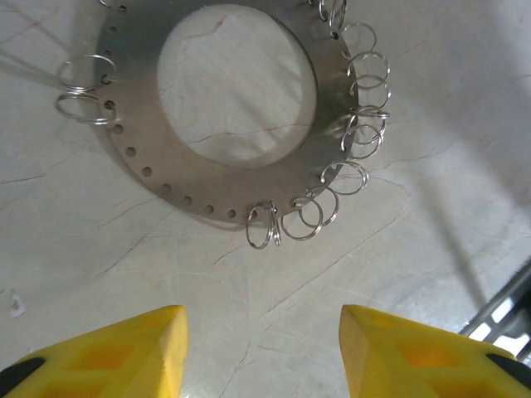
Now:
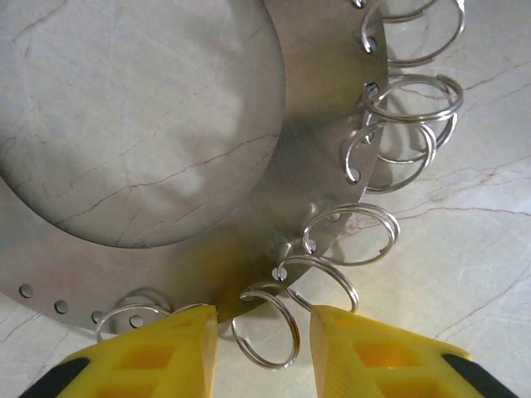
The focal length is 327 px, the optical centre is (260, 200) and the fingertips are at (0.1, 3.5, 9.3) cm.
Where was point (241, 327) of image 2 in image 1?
[287, 221]
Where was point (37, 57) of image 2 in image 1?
[190, 52]
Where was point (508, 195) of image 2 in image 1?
[394, 175]
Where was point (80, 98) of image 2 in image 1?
[208, 79]
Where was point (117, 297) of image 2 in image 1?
[222, 197]
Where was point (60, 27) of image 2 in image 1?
[206, 42]
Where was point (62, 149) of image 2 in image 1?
[192, 103]
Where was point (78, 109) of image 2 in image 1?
[206, 84]
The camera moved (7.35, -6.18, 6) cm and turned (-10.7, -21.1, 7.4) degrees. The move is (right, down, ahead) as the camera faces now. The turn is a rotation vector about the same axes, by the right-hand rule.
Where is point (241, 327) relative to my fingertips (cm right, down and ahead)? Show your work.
In image 1: (287, 221)
Lens distortion: small
With the camera's turn undone = (287, 221) rotated by (10.7, 21.1, -7.4) degrees = (418, 145)
Shift in y = 145 − 327 = -182 px
Pixels from centre = 145 − 200 = -55 px
Depth = (focal length × move down − pixels from centre × move ahead) ÷ shift = (327 × (-6.18) − (-55) × 6) ÷ (-182) = (-2020.86 − (-330)) ÷ (-182) = -1690.86 ÷ (-182) = 9.3 cm
Right of the camera = (x − centre x) × depth ÷ focal length = (241 − 260) × 9.3 ÷ 327 = -0.5 cm
Down from the camera = (y − centre y) × depth ÷ focal length = (327 − 200) × 9.3 ÷ 327 = 3.6 cm
Offset = (right, down, depth) − fingertips = (-0.5, 3.6, 9.3) − (0.1, 3.5, 9.3) = (-0.6, 0.1, 0.0) cm
Between the fingers? yes
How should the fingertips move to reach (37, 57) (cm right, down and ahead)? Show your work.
In image 1: (190, 52)
Lens distortion: small
With the camera's turn undone = (190, 52) rotated by (10.7, 21.1, -7.4) degrees = (287, -22)
Shift in x = 287 − 37 = 250 px
Pixels from centre = 287 − 260 = 27 px
Depth = (focal length × move right − pixels from centre × move ahead) ÷ shift = (327 × 7.35 − 27 × 6) ÷ 250 = (2403.45 − 162) ÷ 250 = 2241.45 ÷ 250 = 9.0 cm
Right of the camera = (x − centre x) × depth ÷ focal length = (37 − 260) × 9.0 ÷ 327 = -6.1 cm
Down from the camera = (y − centre y) × depth ÷ focal length = (57 − 200) × 9.0 ÷ 327 = -3.9 cm
Offset = (right, down, depth) − fingertips = (-6.1, -3.9, 9.0) − (0.1, 3.5, 9.3) = (-6.2, -7.4, -0.3) cm
Between the fingers? no
